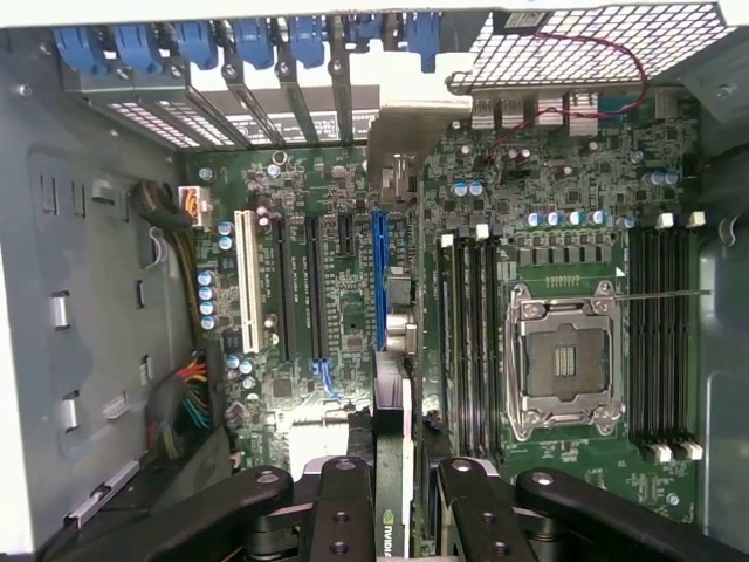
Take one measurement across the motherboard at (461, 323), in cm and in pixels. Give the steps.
True size ~ 31.1 cm
Endpoints: (211, 338), (695, 309)
Size in pixels = sqrt((695 - 211)**2 + (338 - 309)**2) = 485 px
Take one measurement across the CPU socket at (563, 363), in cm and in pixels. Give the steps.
True size ~ 8.3 cm
Endpoints: (561, 298), (565, 425)
Size in pixels = sqrt((565 - 561)**2 + (425 - 298)**2) = 127 px
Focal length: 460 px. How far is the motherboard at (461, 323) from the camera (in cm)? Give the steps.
Depth = focal length * true size / size in pixels = 460 * 31.1 / 485 = 29.5 cm
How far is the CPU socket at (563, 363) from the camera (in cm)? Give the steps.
Depth = focal length * true size / size in pixels = 460 * 8.3 / 127 = 30.1 cm
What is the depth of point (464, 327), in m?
0.292
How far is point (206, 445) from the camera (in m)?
0.246
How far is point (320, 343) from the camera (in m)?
0.291
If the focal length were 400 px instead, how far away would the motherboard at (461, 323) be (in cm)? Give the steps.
Depth = focal length * true size / size in pixels = 400 * 31.1 / 485 = 25.6 cm
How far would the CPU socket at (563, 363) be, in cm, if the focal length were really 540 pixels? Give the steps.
Depth = focal length * true size / size in pixels = 540 * 8.3 / 127 = 35.3 cm
